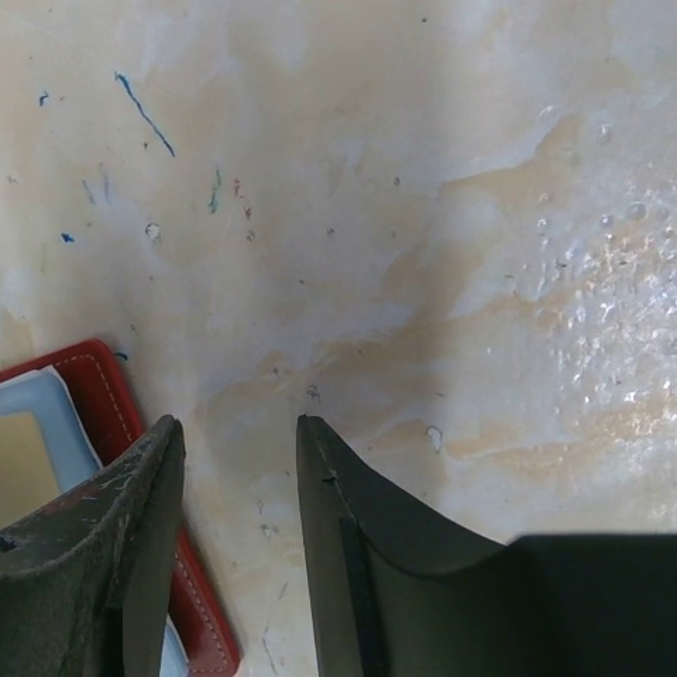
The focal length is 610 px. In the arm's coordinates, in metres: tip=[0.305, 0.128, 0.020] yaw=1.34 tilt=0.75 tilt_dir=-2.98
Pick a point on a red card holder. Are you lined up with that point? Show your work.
Red card holder: pixel (85, 366)
Going straight down, the gripper lands at: (253, 416)
Error right in the image ≈ -0.047 m
Error up in the image ≈ 0.011 m
Image right, in the arm's axes = (cos(yaw), sin(yaw)) = (cos(1.34), sin(1.34)) = (0.229, 0.973)
Image up, in the arm's axes = (-sin(yaw), cos(yaw)) = (-0.973, 0.229)
Move = error right * image right + error up * image up = -0.047 * (0.229, 0.973) + 0.011 * (-0.973, 0.229) = (-0.021, -0.043) m
Goal = tip + move = (0.305, 0.128) + (-0.021, -0.043) = (0.284, 0.085) m
Length of the move = sqrt((-0.021)^2 + (-0.043)^2) = 0.048 m
Lined up (within 0.02 m)? 0.048 >= 0.02, so no
